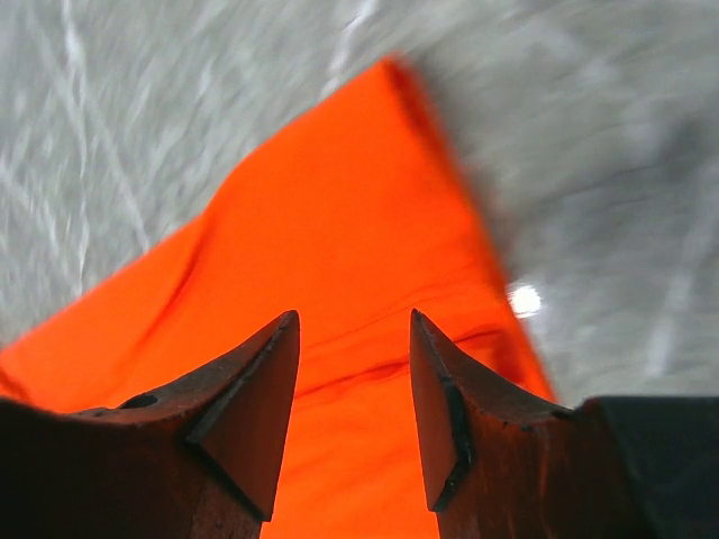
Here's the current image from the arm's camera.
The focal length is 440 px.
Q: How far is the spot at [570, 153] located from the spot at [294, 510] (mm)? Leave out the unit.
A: 269
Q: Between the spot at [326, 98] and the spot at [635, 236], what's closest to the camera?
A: spot at [635, 236]
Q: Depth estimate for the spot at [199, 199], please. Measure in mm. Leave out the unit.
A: 249
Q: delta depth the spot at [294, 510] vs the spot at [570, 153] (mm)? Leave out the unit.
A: 131
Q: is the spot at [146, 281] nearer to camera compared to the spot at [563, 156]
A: Nope.
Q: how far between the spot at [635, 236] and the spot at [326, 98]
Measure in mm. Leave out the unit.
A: 136
